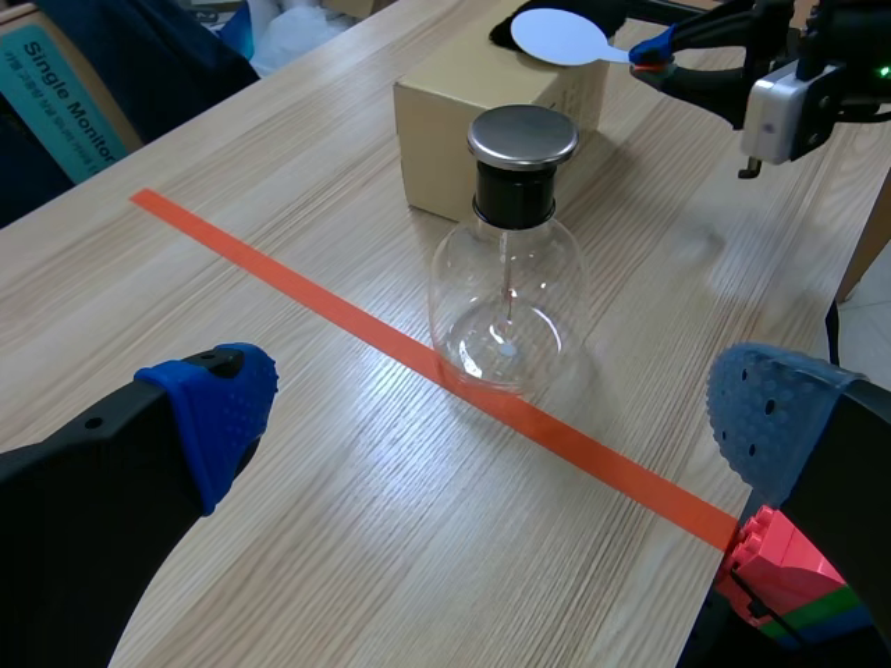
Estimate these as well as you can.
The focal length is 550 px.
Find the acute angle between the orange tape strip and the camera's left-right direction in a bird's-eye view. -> 37°
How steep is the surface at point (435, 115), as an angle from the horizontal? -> 89°
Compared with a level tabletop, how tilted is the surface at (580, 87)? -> 88°
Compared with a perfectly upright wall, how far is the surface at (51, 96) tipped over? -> 11°
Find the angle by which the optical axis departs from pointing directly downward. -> 38°
